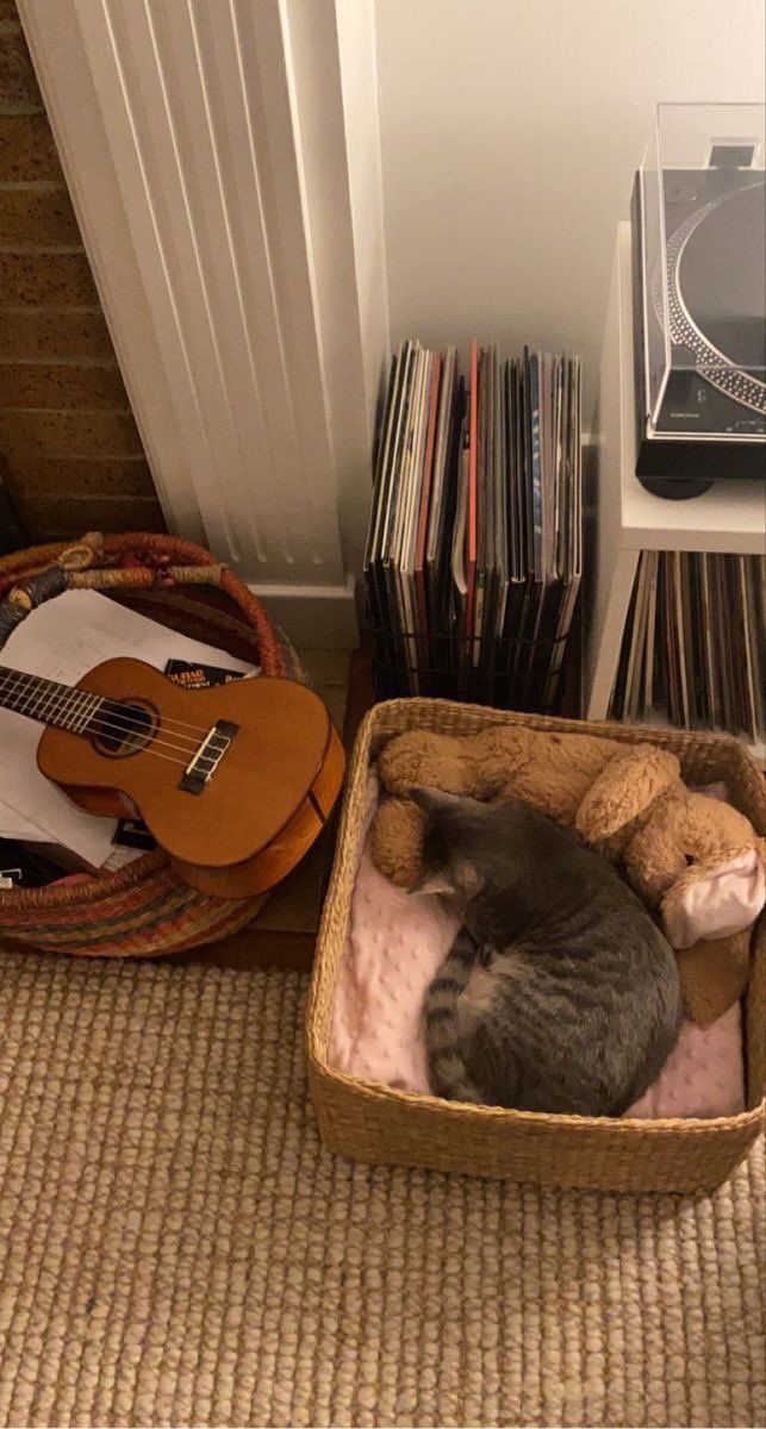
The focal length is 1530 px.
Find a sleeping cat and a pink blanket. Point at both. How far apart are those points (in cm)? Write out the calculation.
Sleeping cat: pixel (541, 966), depth ≈ 119.2 cm
Pink blanket: pixel (408, 972), depth ≈ 125.5 cm
Difference in the image plane ≈ 10.4 cm
Depth difference = 125.5 - 119.2 = 6.3 cm
Total distance = √(difference in the image plane² + depth difference²) = √(10.4² + 6.3²) = 12.2 cm
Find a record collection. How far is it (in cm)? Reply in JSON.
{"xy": [477, 528], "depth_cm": 126.3}
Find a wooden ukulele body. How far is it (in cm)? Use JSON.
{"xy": [241, 781], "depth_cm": 122.8}
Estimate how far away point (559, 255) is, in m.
1.348
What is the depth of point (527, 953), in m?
1.207
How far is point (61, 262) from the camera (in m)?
1.235
